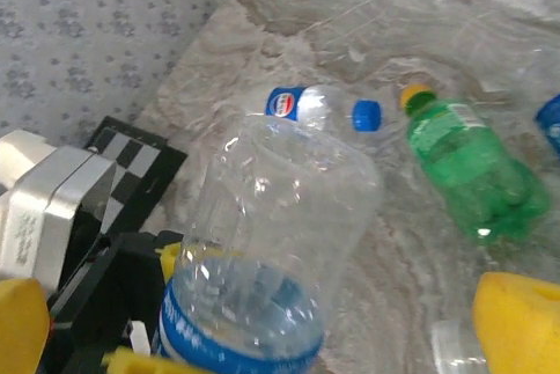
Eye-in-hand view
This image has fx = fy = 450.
compared to the blue-capped bottle near (x=289, y=198), the green bottle near (x=494, y=196) is more to the right in this shot.
Judged by distance to the camera, the green bottle near (x=494, y=196) versus the blue-capped bottle near (x=289, y=198) is farther.
